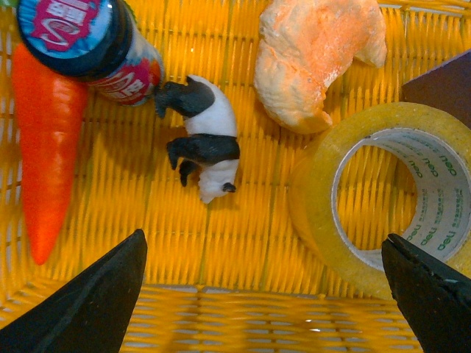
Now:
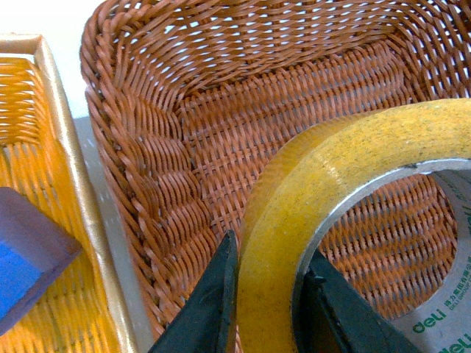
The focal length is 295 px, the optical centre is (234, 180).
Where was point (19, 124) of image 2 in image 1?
out of view
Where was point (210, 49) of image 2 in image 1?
out of view
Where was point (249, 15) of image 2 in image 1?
out of view
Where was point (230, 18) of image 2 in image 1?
out of view
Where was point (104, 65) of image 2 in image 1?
out of view
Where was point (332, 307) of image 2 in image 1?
on the gripper
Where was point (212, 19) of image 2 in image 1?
out of view
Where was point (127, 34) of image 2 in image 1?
out of view
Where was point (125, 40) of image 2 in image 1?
out of view
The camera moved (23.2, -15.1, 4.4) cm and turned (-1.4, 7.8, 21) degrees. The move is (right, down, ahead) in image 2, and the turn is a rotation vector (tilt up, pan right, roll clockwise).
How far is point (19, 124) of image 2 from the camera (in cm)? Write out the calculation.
Same point in image 1: out of view, so can't triangulate
Estimated depth ≈ 18.2 cm
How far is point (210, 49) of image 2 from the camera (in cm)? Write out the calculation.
Same point in image 1: out of view, so can't triangulate
Estimated depth ≈ 18.2 cm
